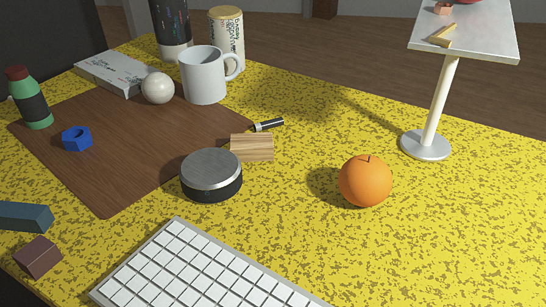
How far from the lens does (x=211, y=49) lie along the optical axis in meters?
0.70

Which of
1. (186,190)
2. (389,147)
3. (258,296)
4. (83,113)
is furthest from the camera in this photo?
(83,113)

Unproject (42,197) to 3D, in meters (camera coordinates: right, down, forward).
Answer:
(-0.313, 0.060, 0.526)

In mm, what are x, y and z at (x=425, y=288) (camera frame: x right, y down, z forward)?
(165, 146, 417)

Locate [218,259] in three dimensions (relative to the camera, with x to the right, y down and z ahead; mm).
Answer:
(-60, 117, 427)

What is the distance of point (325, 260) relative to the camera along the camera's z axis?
1.461ft

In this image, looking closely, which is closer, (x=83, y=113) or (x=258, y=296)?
(x=258, y=296)

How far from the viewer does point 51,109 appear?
0.69m

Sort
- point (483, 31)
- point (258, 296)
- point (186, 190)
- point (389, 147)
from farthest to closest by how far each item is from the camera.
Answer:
point (389, 147), point (186, 190), point (483, 31), point (258, 296)

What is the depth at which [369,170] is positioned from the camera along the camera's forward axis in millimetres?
471

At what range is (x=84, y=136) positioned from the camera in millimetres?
592

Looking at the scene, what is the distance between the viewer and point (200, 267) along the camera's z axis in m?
0.42

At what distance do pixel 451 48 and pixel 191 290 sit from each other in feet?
1.22

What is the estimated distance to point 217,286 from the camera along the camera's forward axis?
40.2cm

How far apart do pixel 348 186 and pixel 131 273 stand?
0.27m

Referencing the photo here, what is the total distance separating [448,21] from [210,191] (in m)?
0.36

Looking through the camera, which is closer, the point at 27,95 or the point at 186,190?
the point at 186,190

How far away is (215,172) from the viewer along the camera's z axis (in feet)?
1.67

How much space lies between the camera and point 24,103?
1.998ft

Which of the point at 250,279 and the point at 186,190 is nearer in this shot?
the point at 250,279

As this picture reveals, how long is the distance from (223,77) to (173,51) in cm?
17.9

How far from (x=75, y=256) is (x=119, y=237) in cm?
5.1

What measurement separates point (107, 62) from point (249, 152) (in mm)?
412
